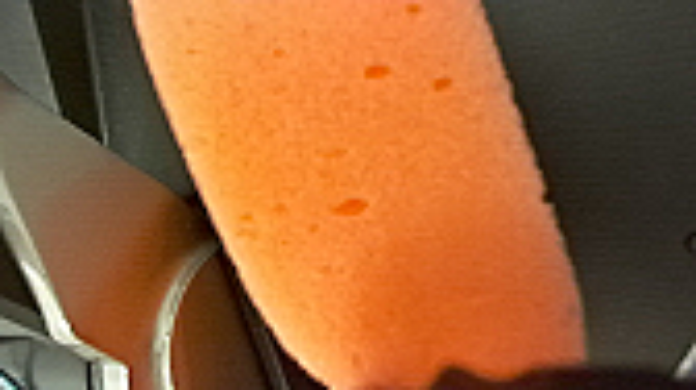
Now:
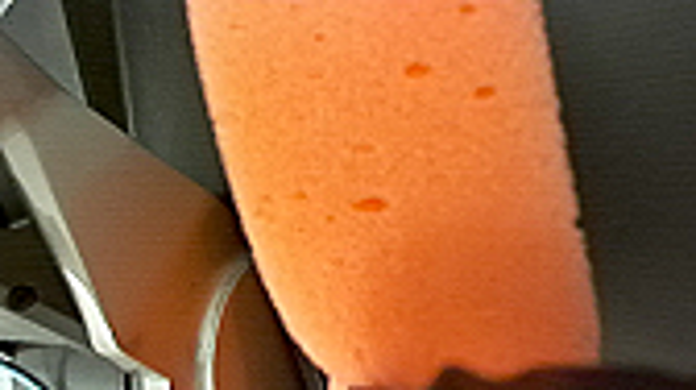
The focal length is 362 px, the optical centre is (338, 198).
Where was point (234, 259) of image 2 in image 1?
[194, 256]
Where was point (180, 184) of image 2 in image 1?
[140, 185]
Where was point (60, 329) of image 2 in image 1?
[22, 321]
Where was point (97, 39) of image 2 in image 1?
[68, 42]
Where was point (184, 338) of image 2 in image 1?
[143, 331]
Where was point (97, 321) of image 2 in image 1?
[55, 316]
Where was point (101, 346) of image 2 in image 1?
[59, 335]
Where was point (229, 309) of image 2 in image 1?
[189, 298]
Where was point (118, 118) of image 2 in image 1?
[90, 120]
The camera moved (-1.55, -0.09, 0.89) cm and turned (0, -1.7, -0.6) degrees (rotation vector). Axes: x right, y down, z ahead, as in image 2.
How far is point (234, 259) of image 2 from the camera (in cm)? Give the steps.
Same point in image 1: (194, 256)
Lens distortion: small
Corrected for the turn = (194, 256) rotated by (0, 1.7, 0.6) degrees = (206, 254)
Parallax in x = 206 − 234 = -28 px
Pixels from centre = 206 − 338 = -132 px
Depth = (focal length × move right − pixels from centre × move ahead) ÷ parallax = (362 × (-1.55) − (-132) × 0.89) ÷ (-28) = (-561.1 − (-117.48)) ÷ (-28) = -443.62 ÷ (-28) = 15.8 cm
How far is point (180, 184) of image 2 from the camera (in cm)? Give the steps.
Same point in image 1: (140, 185)
Lens distortion: small
Corrected for the turn = (140, 185) rotated by (0, 1.7, 0.6) degrees = (154, 183)
Parallax in x = 154 − 180 = -26 px
Pixels from centre = 154 − 338 = -184 px
Depth = (focal length × move right − pixels from centre × move ahead) ÷ parallax = (362 × (-1.55) − (-184) × 0.89) ÷ (-26) = (-561.1 − (-163.76)) ÷ (-26) = -397.34 ÷ (-26) = 15.3 cm
